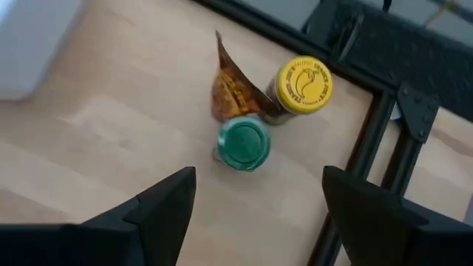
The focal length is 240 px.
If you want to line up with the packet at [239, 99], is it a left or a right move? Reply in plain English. It's left for the packet at [239, 99].
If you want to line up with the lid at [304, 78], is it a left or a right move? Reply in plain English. It's right for the lid at [304, 78].
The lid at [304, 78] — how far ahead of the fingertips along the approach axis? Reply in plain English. Close to 10.9 cm.
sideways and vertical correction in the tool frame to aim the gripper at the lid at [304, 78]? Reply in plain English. The gripper should go 4.5 cm right and 2.8 cm up.
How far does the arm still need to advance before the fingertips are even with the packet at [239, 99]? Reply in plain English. 10.9 cm or so.
